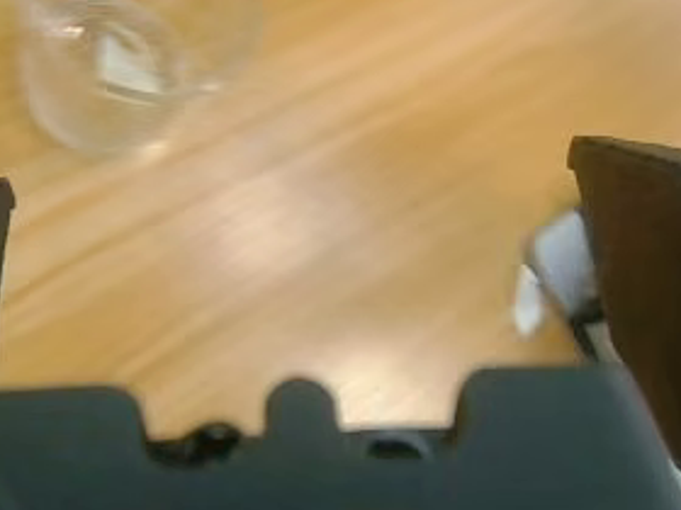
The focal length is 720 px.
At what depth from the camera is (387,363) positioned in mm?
328

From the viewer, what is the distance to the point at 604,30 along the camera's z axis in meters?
0.418

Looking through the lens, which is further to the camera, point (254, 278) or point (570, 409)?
point (254, 278)

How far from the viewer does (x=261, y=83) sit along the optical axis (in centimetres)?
31.6

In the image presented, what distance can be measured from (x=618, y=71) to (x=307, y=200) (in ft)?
0.699

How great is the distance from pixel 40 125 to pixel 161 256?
6.9 cm

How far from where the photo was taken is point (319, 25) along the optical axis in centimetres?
33.3

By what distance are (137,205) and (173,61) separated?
64 mm

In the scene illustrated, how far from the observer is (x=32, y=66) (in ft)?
0.777

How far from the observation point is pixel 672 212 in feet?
0.310

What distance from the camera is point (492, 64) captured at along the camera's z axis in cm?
37.7

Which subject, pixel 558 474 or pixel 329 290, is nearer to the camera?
pixel 558 474

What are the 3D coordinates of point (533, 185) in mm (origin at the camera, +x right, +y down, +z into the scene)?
(99, -36, 379)

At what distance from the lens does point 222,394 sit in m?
0.291

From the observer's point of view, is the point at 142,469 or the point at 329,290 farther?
the point at 329,290

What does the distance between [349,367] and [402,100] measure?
0.428 ft

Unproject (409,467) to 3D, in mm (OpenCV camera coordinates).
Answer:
(5, 15, 52)

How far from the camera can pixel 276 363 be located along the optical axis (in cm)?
30.3

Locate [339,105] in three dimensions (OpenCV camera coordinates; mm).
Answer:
(-1, -69, 333)

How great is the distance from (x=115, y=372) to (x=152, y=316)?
0.084 feet

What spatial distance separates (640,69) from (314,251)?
0.238 m
